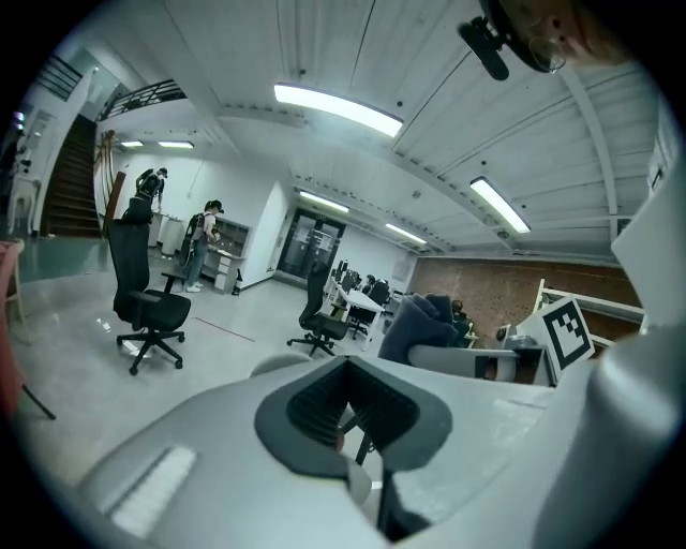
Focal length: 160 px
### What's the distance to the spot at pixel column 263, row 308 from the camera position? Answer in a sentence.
The range from the camera to the spot at pixel column 263, row 308 is 269 centimetres.

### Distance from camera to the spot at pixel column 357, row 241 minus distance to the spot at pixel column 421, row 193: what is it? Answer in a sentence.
Behind the spot at pixel column 421, row 193, at a greater camera distance, sits the spot at pixel column 357, row 241, by 240 centimetres.

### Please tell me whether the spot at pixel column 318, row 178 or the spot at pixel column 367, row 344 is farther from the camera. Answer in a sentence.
Seen from the camera, of the spot at pixel column 318, row 178 and the spot at pixel column 367, row 344 the further one is the spot at pixel column 318, row 178.

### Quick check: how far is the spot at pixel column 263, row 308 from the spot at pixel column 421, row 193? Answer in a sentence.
The real-world distance between the spot at pixel column 263, row 308 and the spot at pixel column 421, row 193 is approximately 354 centimetres.

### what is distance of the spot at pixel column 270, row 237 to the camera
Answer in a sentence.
Measured from the camera, the spot at pixel column 270, row 237 is 380 centimetres away.

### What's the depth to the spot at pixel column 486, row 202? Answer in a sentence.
The z-distance from the camera to the spot at pixel column 486, row 202 is 193 centimetres.

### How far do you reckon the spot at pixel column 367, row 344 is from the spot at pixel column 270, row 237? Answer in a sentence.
distance from the spot at pixel column 367, row 344 to the spot at pixel column 270, row 237 is roughly 333 centimetres

